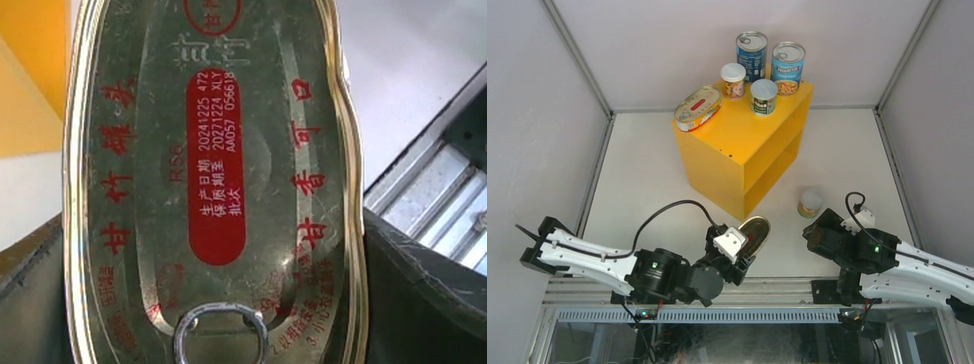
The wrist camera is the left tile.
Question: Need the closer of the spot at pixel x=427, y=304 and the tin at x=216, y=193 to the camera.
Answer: The spot at pixel x=427, y=304.

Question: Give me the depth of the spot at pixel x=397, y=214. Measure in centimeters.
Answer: Approx. 39.3 centimeters.

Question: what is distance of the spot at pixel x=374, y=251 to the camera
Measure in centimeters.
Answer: Approx. 12.0 centimeters.

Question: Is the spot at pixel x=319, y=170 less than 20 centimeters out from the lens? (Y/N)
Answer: Y.

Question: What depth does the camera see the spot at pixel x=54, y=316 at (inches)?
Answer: Approx. 4.4 inches.

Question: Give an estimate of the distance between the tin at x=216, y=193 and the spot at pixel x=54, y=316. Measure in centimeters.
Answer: Approx. 4.5 centimeters.

